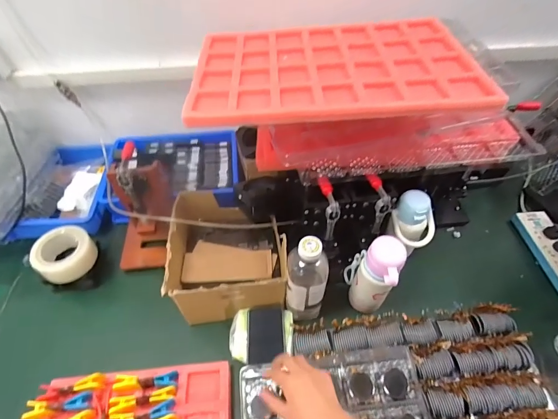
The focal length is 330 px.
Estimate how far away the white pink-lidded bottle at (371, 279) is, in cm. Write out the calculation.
Opposite edges: (399, 240), (350, 303)
Physical span ≈ 15.8 cm
Span in the image = √((399 - 350)² + (303 - 240)²) = 80 px
Depth = focal length · physical span / span in the image = 330 · 15.8 / 80 = 65.2 cm
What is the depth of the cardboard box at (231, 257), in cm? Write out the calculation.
Opposite edges: (207, 191), (207, 323)
Physical span ≈ 29.5 cm
Span in the image = 323 - 191 = 132 px
Depth = focal length · physical span / span in the image = 330 · 29.5 / 132 = 73.8 cm
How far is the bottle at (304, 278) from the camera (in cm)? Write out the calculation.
Opposite edges: (309, 235), (305, 320)
Physical span ≈ 16.5 cm
Span in the image = √((309 - 305)² + (320 - 235)²) = 85 px
Depth = focal length · physical span / span in the image = 330 · 16.5 / 85 = 64.1 cm
